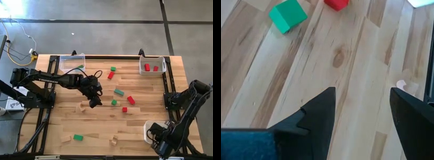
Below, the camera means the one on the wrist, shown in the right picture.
Edge to edge, the green cube at [288, 14] spans 0.041 m.
The green cube at [288, 14] lies at roughly 0.209 m from the camera.
